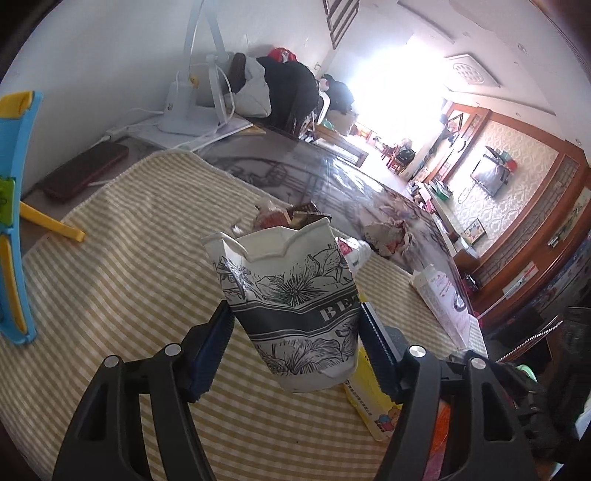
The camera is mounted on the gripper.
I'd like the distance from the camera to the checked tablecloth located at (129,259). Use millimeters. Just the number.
180
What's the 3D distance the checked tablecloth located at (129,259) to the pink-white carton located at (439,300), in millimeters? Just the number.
404
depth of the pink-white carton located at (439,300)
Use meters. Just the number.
0.292
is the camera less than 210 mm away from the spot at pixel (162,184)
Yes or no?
no
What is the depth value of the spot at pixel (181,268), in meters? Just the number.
0.204
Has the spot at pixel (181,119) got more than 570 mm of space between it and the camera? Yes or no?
no
